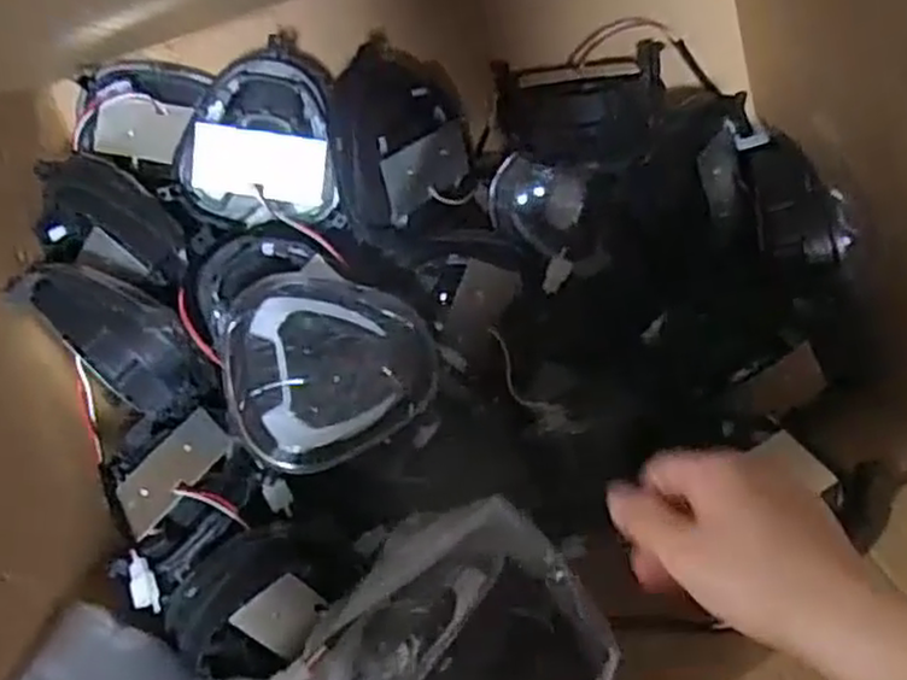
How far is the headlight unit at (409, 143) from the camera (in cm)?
70.4
